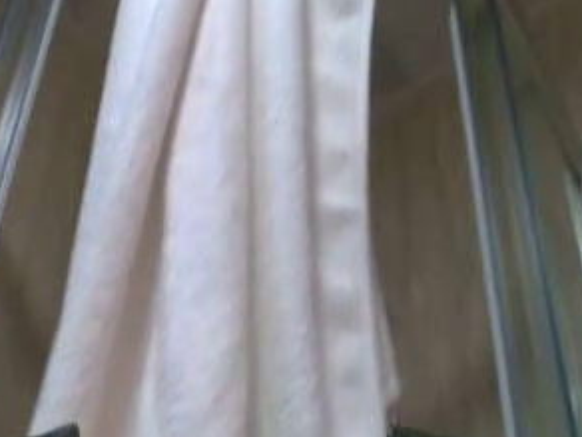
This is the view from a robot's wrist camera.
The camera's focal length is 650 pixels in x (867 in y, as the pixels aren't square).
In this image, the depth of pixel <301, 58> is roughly 21.4 inches.
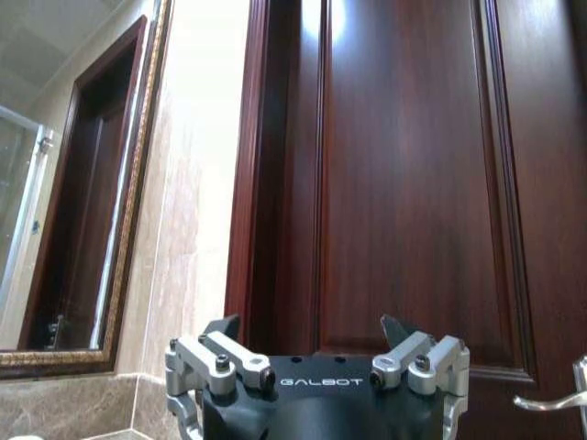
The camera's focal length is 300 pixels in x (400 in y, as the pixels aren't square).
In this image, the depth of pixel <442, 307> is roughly 22.5 inches.
